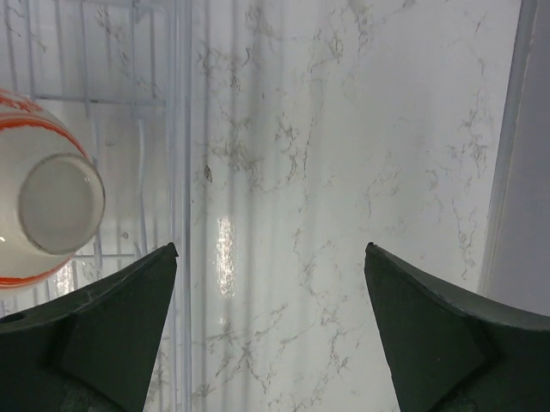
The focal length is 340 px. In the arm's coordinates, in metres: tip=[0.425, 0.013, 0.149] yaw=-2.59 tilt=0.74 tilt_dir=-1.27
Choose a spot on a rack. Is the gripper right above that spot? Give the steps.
Rack: at (182, 172)
Going straight down, the gripper lands at: (234, 208)
Gap right in the image ~ -0.040 m
Gap up in the image ~ 0.030 m
Image right, in the arm's axes = (cos(yaw), sin(yaw)) = (cos(-2.59), sin(-2.59)) = (-0.852, -0.524)
Image up, in the arm's axes = (-sin(yaw), cos(yaw)) = (0.524, -0.852)
Move = gap right * image right + gap up * image up = -0.040 * (-0.852, -0.524) + 0.030 * (0.524, -0.852) = (0.050, -0.005) m
New position = tip + move = (0.425, 0.013) + (0.050, -0.005) = (0.475, 0.008) m
Length of the move = sqrt(0.050**2 + (-0.005)**2) = 0.050 m
Lined up (within 0.02 m)? 0.050 >= 0.02, so no
